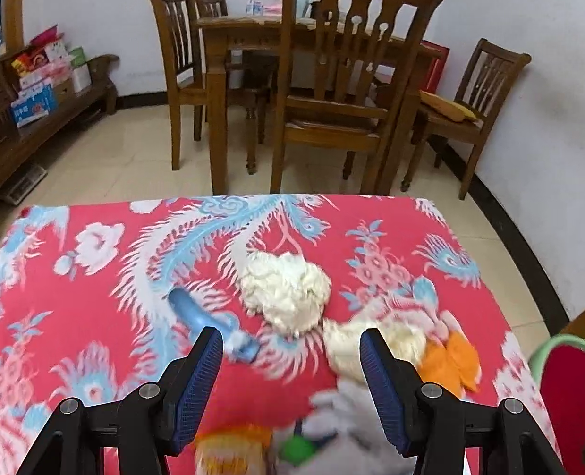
In the real scene, the white crumpled wad at (286, 291) and the orange wrapper at (453, 360) are separated by 14 centimeters, point to point.
In the real scene, the pale glove at (347, 411) and point (238, 444) are separated by 6 centimeters, point to point.
In the real scene, the table at (78, 308) and point (84, 158) are separated by 177 centimeters, point to point.
In the real scene, point (469, 103) and point (179, 169) are separated by 161 centimeters, point to point.
In the real scene, point (321, 387) and point (364, 24) are separated by 79 centimeters, point to point.
The range from the camera to point (469, 103) is 129 centimeters.
The pale glove at (347, 411) is at a depth of 14 centimeters.
The range from the camera to point (84, 158) is 144 centimeters.
